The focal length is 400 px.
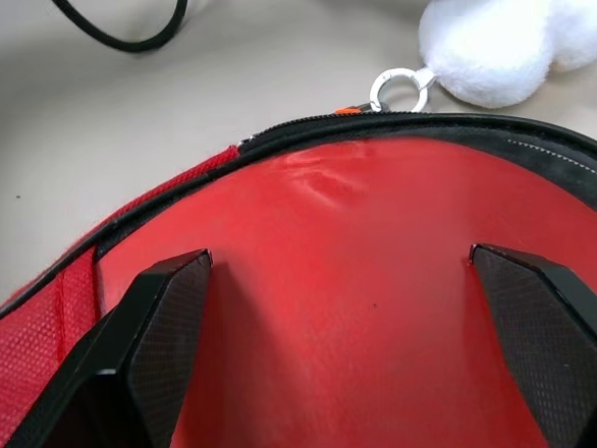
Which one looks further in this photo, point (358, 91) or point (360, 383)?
point (358, 91)

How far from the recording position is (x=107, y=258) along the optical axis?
0.111m

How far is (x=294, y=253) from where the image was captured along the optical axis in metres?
0.104

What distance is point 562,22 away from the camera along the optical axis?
5.20 inches

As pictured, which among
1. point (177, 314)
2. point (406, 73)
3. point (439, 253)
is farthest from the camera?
point (406, 73)

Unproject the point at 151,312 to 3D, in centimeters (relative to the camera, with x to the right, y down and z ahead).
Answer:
(-2.5, 1.5, 6.7)

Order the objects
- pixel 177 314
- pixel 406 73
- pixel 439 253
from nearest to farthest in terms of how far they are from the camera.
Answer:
pixel 177 314, pixel 439 253, pixel 406 73

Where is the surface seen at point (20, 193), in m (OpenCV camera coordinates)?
(-0.102, -0.011, 0.146)

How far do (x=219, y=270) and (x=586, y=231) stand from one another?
9.7 centimetres

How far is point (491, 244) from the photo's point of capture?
101 mm

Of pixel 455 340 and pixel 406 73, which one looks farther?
pixel 406 73

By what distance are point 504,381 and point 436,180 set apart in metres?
0.054

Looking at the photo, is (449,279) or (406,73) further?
(406,73)

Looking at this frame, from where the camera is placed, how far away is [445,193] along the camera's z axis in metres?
0.112

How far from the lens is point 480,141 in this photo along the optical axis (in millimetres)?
129

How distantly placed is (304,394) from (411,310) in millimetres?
32

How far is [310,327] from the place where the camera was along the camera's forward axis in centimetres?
9.5

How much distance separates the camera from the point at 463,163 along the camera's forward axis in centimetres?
11.6

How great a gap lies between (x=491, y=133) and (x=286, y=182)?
0.069m

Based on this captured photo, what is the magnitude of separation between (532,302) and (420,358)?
2.8 cm

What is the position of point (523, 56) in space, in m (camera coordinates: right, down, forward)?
(0.075, -0.056, 0.133)

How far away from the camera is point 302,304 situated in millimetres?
98

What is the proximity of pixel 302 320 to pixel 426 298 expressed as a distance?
31 mm
